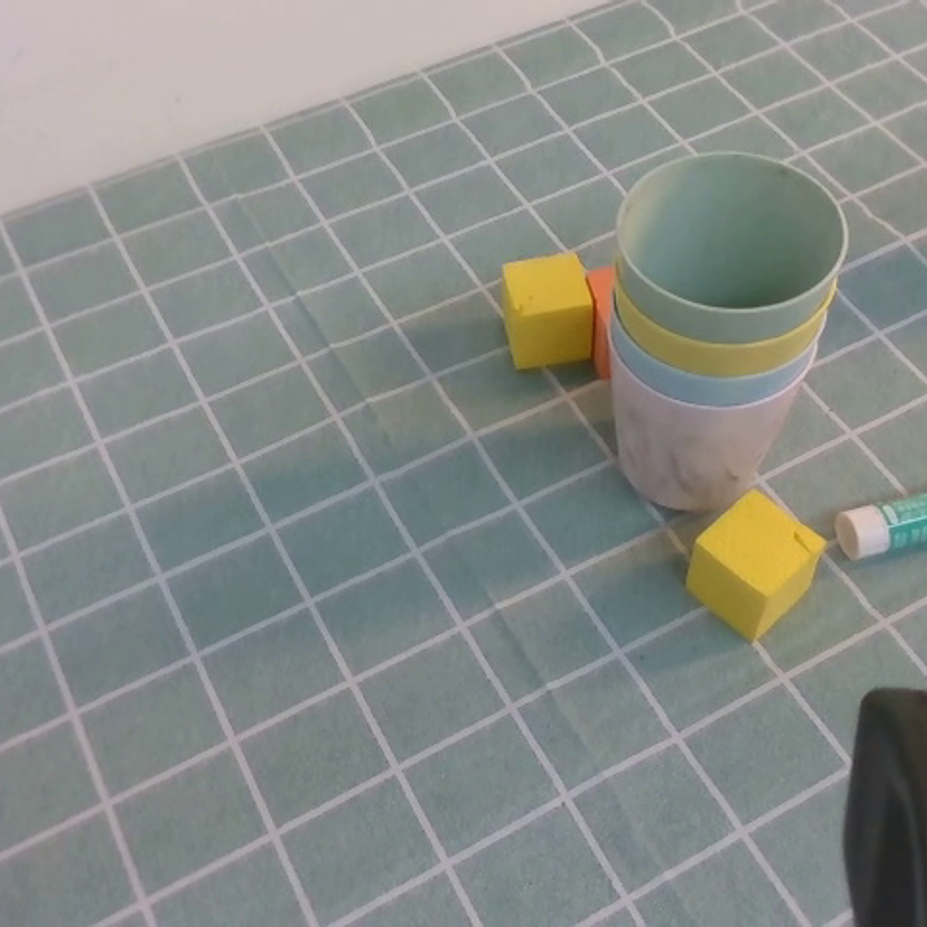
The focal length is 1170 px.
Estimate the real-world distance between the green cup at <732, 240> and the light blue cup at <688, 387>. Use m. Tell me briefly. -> Roughly 0.061 metres in a straight line.
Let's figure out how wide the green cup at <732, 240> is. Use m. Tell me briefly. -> Around 0.075 metres, I'd say.
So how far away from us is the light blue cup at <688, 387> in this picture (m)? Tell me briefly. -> Approximately 0.400 metres.
